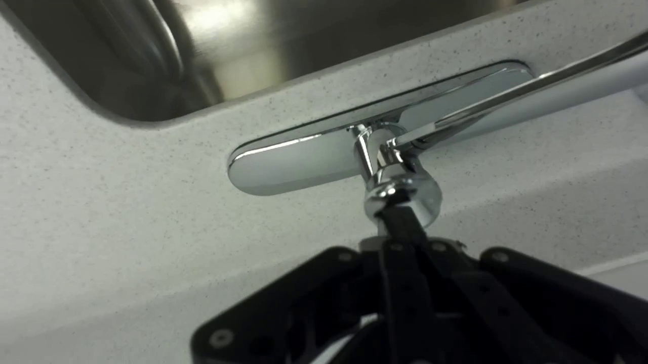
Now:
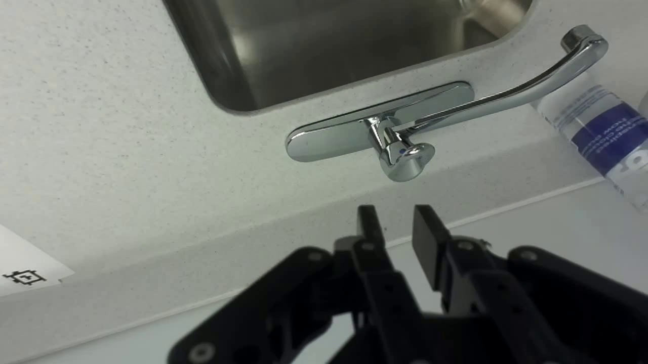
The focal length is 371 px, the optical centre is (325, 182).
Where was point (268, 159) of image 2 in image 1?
[207, 192]
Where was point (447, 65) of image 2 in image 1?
[485, 31]
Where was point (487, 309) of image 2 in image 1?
on the gripper
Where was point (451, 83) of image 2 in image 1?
[493, 65]
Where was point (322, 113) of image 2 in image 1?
[277, 121]
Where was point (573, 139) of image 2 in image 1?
out of view
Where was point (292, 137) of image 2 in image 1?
[234, 160]
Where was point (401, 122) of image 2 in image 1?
[407, 130]
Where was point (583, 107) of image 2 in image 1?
out of view
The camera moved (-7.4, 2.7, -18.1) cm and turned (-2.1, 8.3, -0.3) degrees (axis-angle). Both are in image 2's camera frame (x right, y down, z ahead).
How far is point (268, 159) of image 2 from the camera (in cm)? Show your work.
Same point in image 1: (207, 192)
Lens distortion: small
Without the rotation = (207, 192) rotated by (2.1, -8.3, 0.3) degrees = (145, 178)
Shift in x = 145 − 268 = -123 px
Pixels from centre = 145 − 325 = -180 px
Depth = (focal length × move right − pixels from centre × move ahead) ÷ shift = (371 × (-7.4) − (-180) × (-18.1)) ÷ (-123) = (-2745.4 − 3258) ÷ (-123) = -6003.4 ÷ (-123) = 48.8 cm
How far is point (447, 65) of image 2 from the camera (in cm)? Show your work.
Same point in image 1: (485, 31)
Lens distortion: small
Without the rotation = (485, 31) rotated by (2.1, -8.3, 0.3) degrees = (427, 24)
Shift in y = 24 − 65 = -41 px
Pixels from centre = 24 − 182 = -158 px
Depth = (focal length × move down − pixels from centre × move ahead) ÷ shift = (371 × 2.7 − (-158) × (-18.1)) ÷ (-41) = (1001.7 − 2859.8) ÷ (-41) = -1858.1 ÷ (-41) = 45.3 cm
